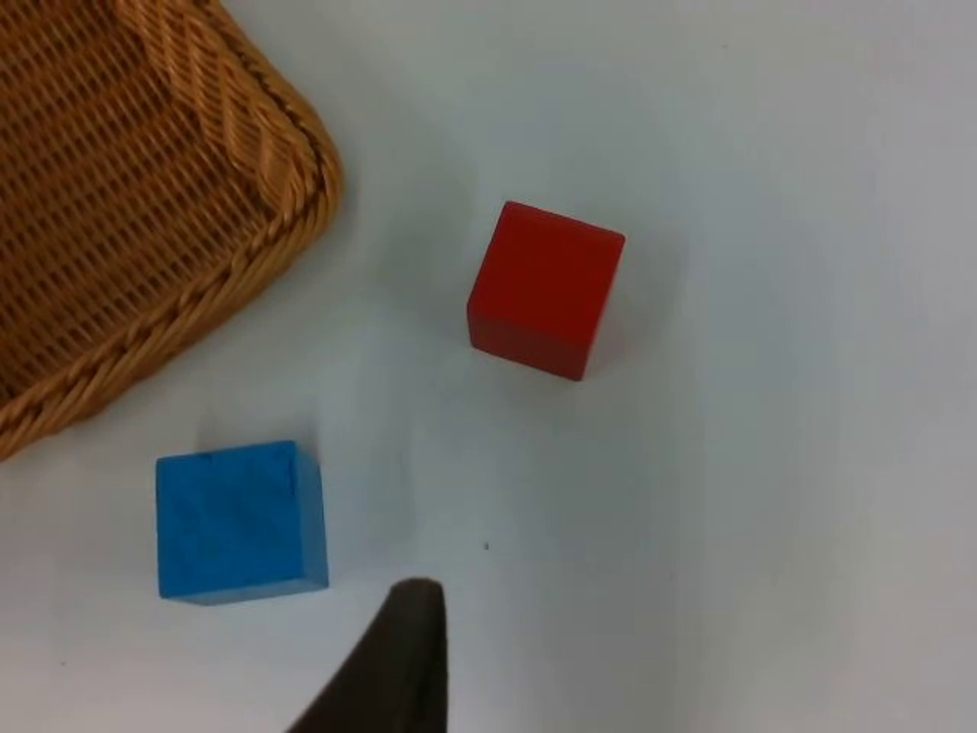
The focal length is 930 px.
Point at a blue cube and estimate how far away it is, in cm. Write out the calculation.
Location: (238, 510)
Opposite edges: (158, 534), (322, 514)
Apparent size = sqrt((322 - 158)^2 + (534 - 514)^2) = 165 px
Real size ≈ 6.1 cm
Depth = focal length * real size / apparent size = 930 * 6.1 / 165 = 34.4 cm
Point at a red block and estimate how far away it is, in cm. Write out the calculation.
Location: (547, 271)
Opposite edges: (518, 361), (563, 217)
Apparent size = sqrt((563 - 518)^2 + (361 - 217)^2) = 151 px
Real size ≈ 6.3 cm
Depth = focal length * real size / apparent size = 930 * 6.3 / 151 = 38.8 cm
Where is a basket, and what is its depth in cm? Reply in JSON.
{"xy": [171, 174], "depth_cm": 40.8}
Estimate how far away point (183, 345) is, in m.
0.394
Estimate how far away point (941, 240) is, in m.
0.410
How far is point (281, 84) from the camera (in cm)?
36.0
